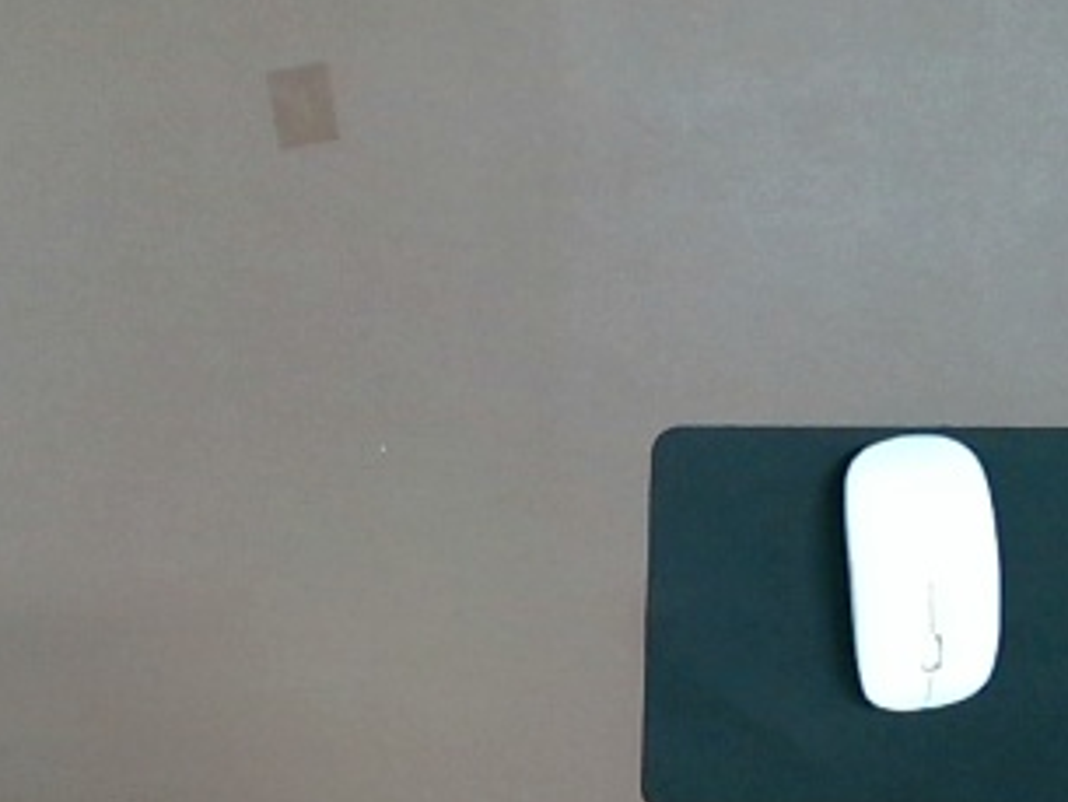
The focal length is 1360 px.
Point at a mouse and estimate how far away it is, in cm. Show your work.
Pixel: (915, 492)
Opposite edges: (914, 434), (934, 707)
Size in pixels = √((934 - 914)² + (707 - 434)²) = 274 px
Physical size ≈ 10.9 cm
Distance = focal length × physical size / size in pixels = 1360 × 10.9 / 274 = 54.1 cm
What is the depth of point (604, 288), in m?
0.537
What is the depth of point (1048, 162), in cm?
52.6
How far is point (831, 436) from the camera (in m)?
0.546
